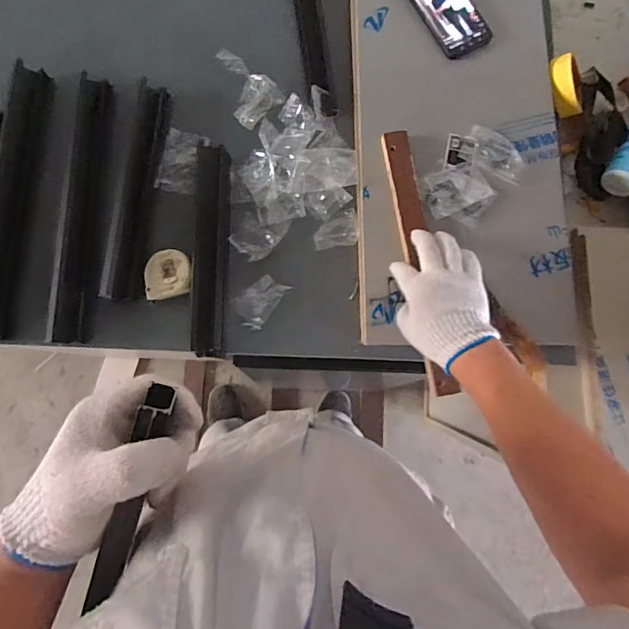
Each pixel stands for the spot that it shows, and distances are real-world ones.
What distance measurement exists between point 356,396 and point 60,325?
0.922 metres

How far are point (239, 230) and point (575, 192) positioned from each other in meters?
0.531

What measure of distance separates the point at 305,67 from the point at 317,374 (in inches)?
34.41

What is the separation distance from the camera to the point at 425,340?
0.526 metres

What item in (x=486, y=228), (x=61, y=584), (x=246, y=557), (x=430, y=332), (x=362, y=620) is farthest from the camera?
(x=486, y=228)

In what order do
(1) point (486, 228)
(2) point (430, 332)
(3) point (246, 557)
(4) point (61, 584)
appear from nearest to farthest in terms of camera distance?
1. (3) point (246, 557)
2. (4) point (61, 584)
3. (2) point (430, 332)
4. (1) point (486, 228)

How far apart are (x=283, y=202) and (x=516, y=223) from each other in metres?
0.323

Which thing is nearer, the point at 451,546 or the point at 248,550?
the point at 248,550

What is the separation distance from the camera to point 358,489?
0.362m

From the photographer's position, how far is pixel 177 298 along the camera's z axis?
63.2cm

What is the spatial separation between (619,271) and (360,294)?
1.331 ft

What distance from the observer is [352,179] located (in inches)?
24.91

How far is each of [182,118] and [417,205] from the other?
0.394m

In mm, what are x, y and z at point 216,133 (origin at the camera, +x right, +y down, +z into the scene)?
(-152, -280, 678)

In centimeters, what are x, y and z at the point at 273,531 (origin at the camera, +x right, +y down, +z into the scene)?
(-2.4, 12.3, 27.8)

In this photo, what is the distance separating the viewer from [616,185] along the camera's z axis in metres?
0.694

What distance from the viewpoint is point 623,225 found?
70.8cm

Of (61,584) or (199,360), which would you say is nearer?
(61,584)

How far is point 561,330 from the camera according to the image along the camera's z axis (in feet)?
2.052

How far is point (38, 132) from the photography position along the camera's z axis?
2.114 ft

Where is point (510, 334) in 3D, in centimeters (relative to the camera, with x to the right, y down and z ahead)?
(24.6, 2.1, 59.7)

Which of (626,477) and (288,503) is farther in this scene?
(626,477)

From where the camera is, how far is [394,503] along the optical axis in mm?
376
